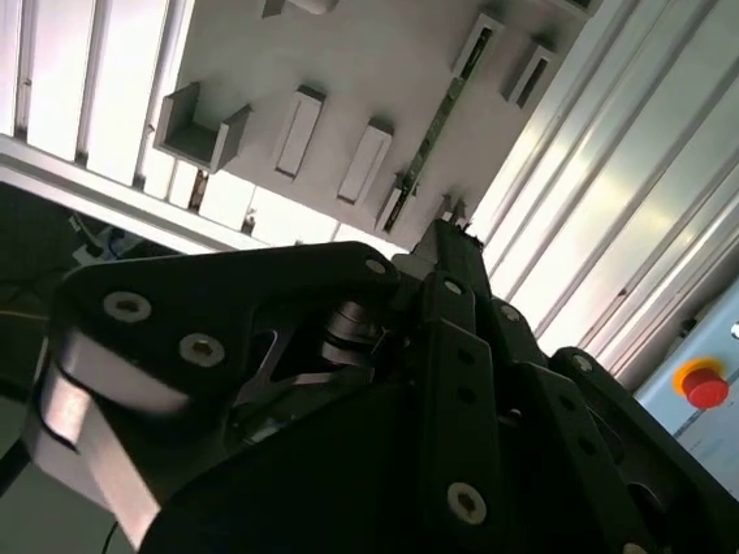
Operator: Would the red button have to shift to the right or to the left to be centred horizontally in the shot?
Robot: Left
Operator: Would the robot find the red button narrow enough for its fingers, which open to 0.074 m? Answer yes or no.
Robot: Yes
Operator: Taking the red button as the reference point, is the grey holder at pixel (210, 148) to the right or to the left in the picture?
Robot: Left
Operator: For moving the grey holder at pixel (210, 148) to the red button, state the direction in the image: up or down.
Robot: Down
